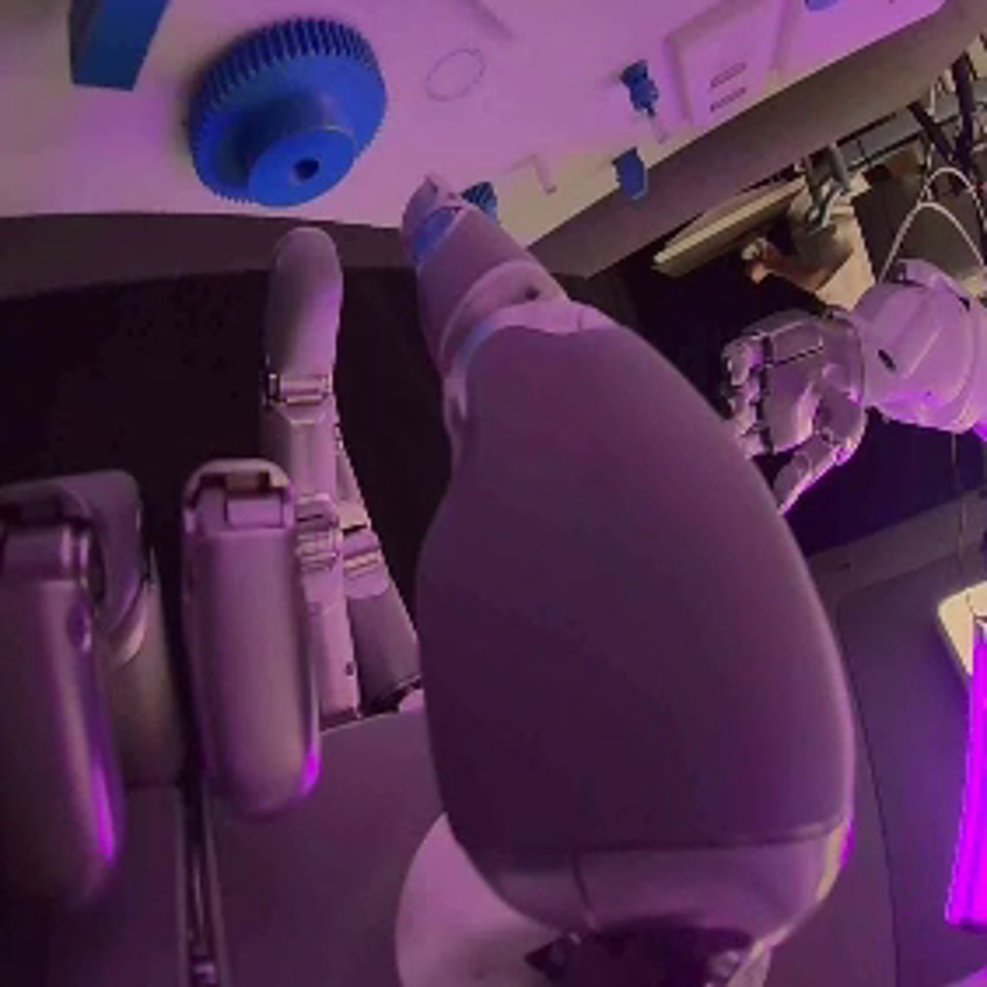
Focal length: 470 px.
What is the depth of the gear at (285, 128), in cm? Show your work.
Real size ≈ 4.7 cm
Opposite edges: (285, 22), (285, 208)
Apparent size = 208 − 22 = 186 px
Distance = focal length × real size ÷ apparent size = 470 × 4.7 ÷ 186 = 11.9 cm
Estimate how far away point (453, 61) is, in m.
0.15
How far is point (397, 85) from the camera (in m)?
0.15
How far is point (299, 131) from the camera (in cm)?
11.7
